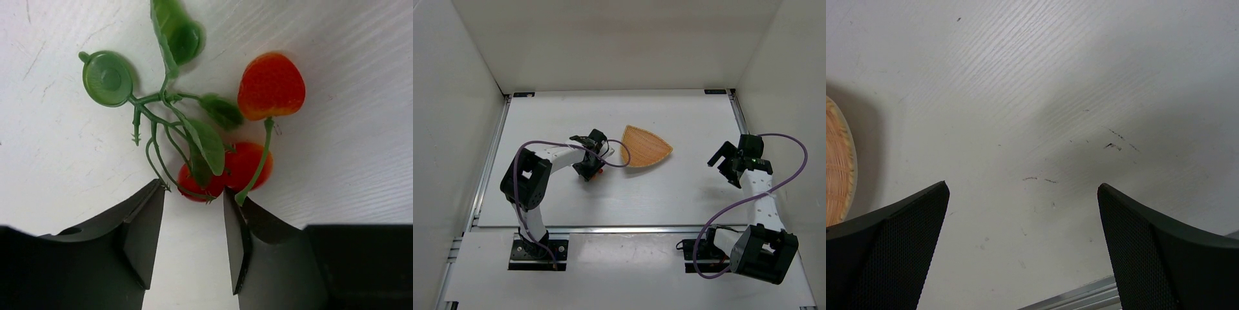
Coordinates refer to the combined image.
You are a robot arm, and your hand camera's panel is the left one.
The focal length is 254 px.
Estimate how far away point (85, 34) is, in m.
0.101
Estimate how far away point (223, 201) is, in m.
0.152
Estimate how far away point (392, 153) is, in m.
0.112
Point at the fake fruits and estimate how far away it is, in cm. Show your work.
Location: (270, 86)
Edges: (238, 91), (302, 79)
Size in pixels = sqrt((302 - 238)**2 + (91 - 79)**2) = 65 px
Actual size ~ 2.2 cm
Distance from the camera = focal length * actual size / size in pixels = 254 * 2.2 / 65 = 8.6 cm
